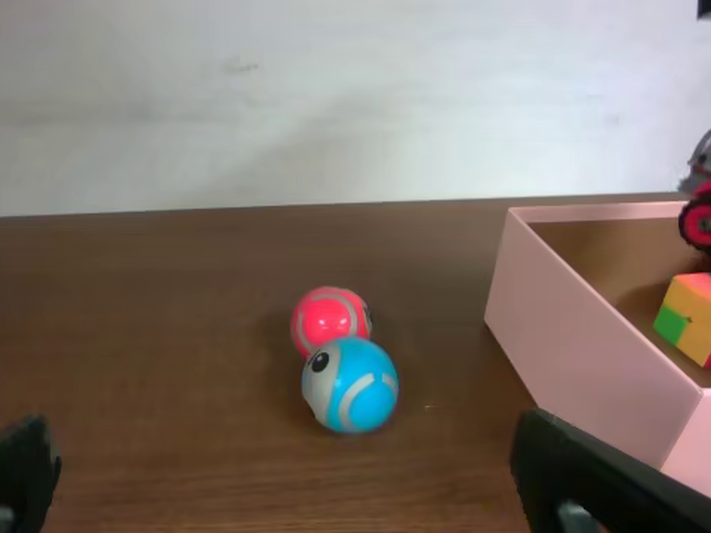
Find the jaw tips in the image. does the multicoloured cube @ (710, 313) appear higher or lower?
In the image, the multicoloured cube @ (710, 313) appears higher than the jaw tips.
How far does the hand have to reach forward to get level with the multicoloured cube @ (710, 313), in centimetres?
Close to 21.5 centimetres.
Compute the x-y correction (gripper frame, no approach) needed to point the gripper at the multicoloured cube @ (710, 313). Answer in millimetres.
Move the gripper 295 millimetres right and 103 millimetres down.
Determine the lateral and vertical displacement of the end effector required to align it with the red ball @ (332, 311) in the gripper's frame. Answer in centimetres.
To line the gripper up with the red ball @ (332, 311) in its own frame, it should move 3.0 centimetres right and 10.1 centimetres down.
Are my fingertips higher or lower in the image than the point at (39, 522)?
The fingertips are higher in the image.
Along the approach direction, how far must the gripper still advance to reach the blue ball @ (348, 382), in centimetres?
Approximately 14.7 centimetres.
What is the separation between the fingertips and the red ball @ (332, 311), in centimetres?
The red ball @ (332, 311) is 23.8 centimetres away.
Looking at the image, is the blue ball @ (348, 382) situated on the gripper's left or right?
Easy: right.
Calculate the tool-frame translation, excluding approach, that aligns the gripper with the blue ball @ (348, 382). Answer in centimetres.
The alignment correction needed for the blue ball @ (348, 382) in the end effector's frame is 3.5 centimetres right and 10.8 centimetres down.
